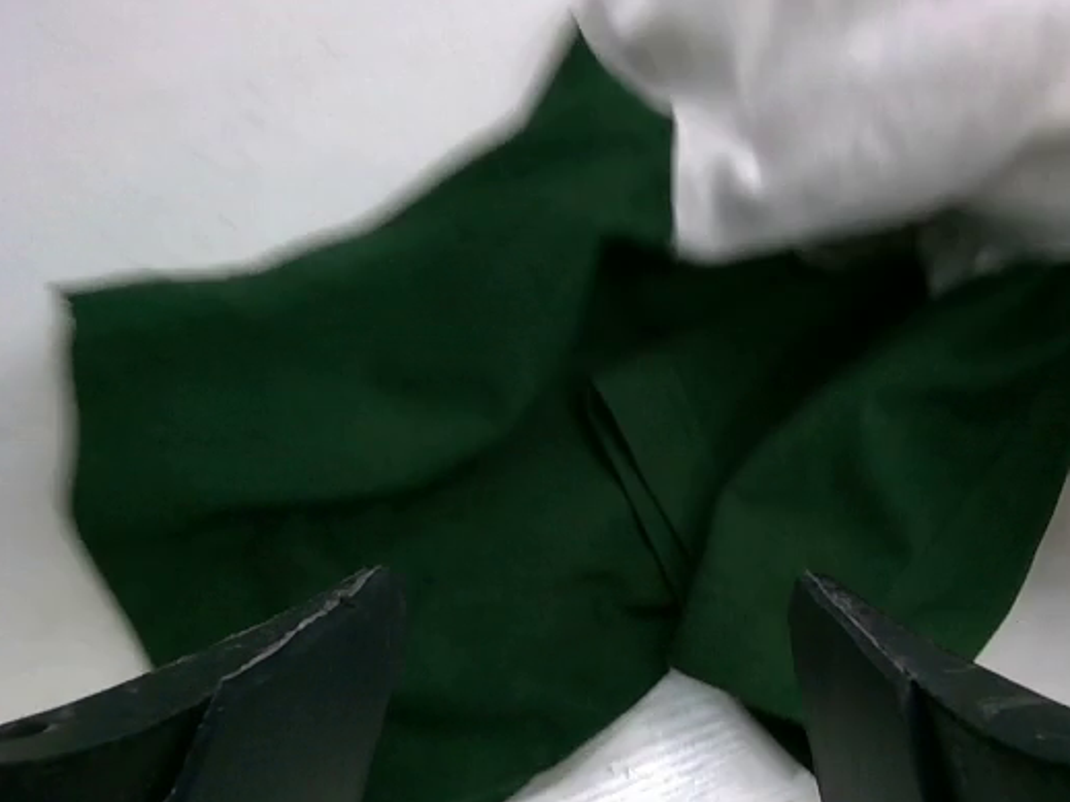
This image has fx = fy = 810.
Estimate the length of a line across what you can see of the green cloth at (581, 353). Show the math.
True span ≈ 14.2 cm
Edge pixels: (503, 146), (704, 678)
Span in pixels = √((704 − 503)² + (678 − 146)²) = 569 px
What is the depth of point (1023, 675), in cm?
25.6
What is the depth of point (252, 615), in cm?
20.5
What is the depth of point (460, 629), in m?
0.216
